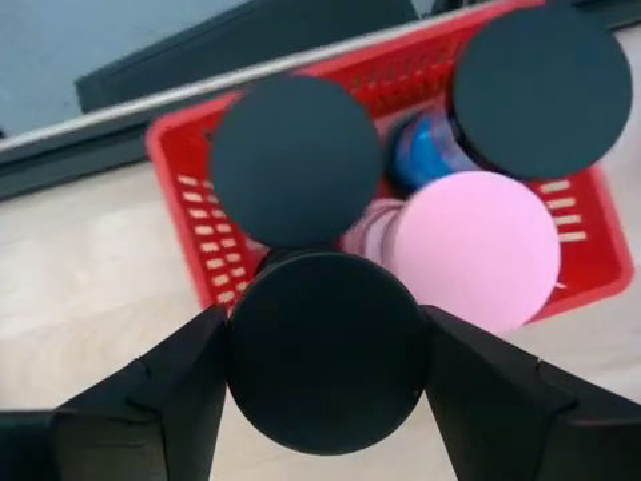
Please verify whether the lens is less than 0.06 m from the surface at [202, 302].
nope
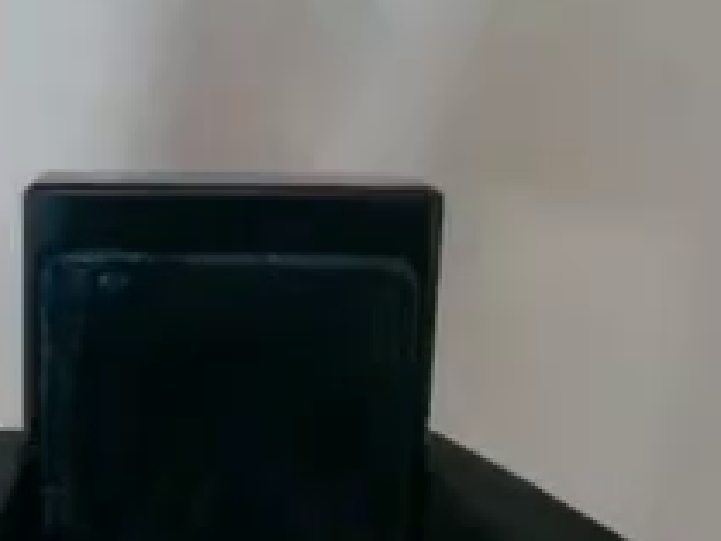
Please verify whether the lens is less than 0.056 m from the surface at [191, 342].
nope
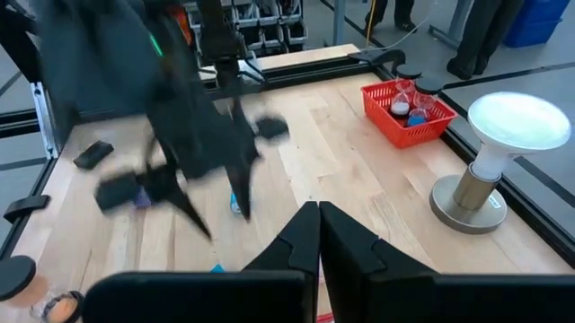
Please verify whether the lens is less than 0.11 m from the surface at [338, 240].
yep
